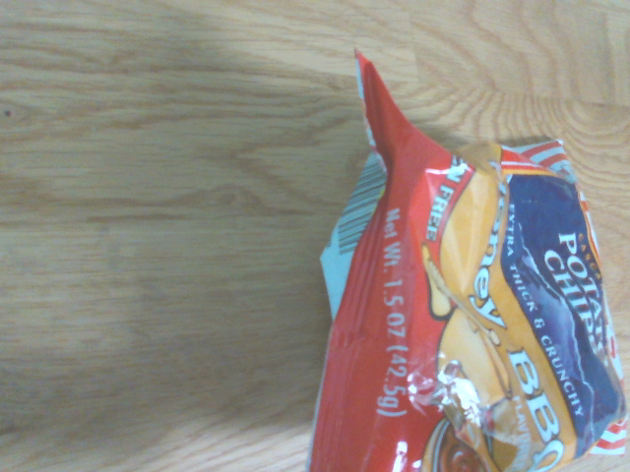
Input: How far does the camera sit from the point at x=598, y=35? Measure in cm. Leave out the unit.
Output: 33.3
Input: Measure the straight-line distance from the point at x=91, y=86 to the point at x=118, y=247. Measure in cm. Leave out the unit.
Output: 4.9
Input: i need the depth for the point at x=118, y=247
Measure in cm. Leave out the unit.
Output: 17.5
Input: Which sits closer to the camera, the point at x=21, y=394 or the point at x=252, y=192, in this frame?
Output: point at x=21, y=394
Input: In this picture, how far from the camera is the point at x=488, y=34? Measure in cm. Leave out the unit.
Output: 28.3
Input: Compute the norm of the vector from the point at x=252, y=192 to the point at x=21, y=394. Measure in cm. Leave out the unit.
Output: 9.0
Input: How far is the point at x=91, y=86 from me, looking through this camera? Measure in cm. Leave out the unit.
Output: 17.8
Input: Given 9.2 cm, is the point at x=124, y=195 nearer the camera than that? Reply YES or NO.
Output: NO
